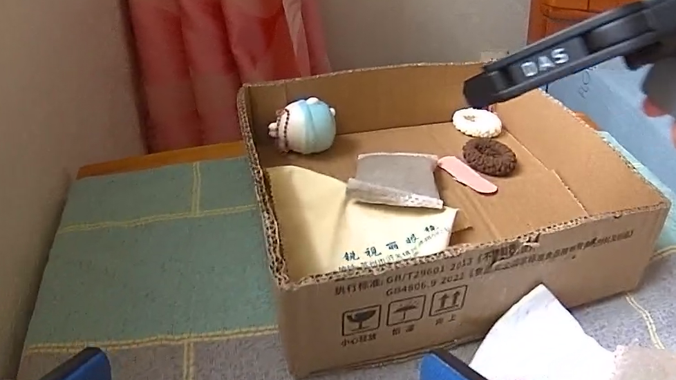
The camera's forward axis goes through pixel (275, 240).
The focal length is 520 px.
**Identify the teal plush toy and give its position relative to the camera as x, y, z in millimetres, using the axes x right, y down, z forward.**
(31, -83, 408)

